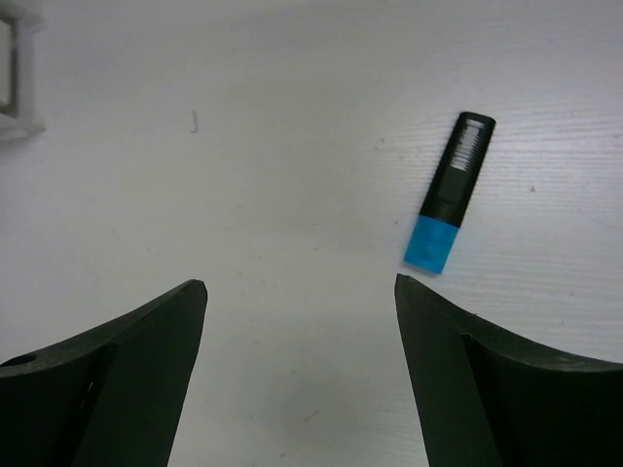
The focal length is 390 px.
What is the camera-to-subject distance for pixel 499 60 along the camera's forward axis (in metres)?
0.251

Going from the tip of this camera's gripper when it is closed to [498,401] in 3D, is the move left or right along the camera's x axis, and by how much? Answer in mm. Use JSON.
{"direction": "right", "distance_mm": 38}

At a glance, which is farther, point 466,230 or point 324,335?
point 324,335

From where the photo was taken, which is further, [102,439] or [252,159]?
[252,159]

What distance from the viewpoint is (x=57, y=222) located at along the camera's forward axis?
0.352 metres

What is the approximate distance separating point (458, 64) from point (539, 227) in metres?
0.120

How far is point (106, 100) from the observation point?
0.342m

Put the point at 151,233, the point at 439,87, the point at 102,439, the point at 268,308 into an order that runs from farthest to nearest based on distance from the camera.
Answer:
the point at 151,233
the point at 268,308
the point at 439,87
the point at 102,439

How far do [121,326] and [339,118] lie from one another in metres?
0.225

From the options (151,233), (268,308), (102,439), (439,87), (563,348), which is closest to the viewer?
(102,439)

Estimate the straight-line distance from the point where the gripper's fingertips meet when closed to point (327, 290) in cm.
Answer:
13.1

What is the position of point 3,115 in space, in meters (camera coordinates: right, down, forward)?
(-0.269, -0.105, 0.330)

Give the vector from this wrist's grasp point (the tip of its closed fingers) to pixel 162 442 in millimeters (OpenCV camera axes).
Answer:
(-37, 38, -44)

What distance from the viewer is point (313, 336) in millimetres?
279

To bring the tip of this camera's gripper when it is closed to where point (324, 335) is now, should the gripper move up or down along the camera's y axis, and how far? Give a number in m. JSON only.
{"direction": "down", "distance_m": 0.052}

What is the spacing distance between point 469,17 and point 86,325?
0.390 meters

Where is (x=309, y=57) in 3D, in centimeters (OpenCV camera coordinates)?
(-0.3, -13.5, 28.9)

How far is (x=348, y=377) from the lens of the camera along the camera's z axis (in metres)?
0.270

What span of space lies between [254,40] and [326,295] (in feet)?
0.680

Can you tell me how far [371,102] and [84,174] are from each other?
0.263 m

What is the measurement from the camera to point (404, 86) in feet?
0.880

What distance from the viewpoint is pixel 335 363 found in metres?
0.273

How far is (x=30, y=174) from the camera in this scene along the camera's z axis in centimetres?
36.5

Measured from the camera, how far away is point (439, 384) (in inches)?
3.88

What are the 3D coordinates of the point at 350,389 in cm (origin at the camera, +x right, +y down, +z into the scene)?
(2.6, 10.8, 26.9)

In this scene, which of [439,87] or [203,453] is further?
[203,453]

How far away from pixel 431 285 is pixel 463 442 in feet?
0.592
